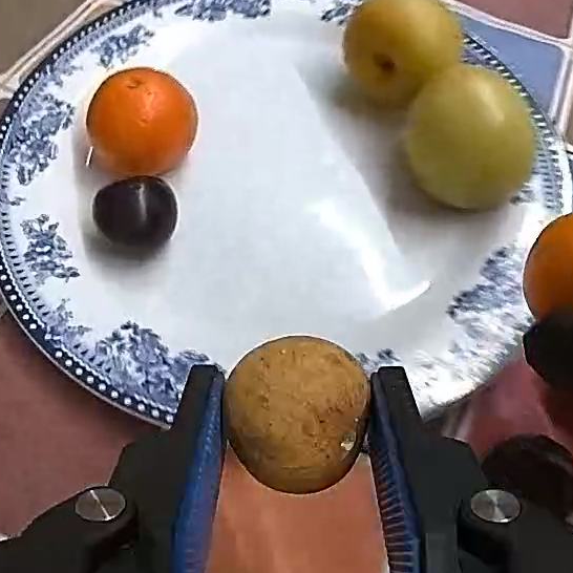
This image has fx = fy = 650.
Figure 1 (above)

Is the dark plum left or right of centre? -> left
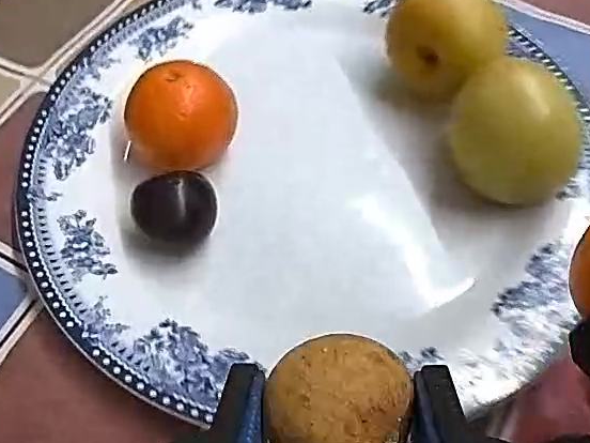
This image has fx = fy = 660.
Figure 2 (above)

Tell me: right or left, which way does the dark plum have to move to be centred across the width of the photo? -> right
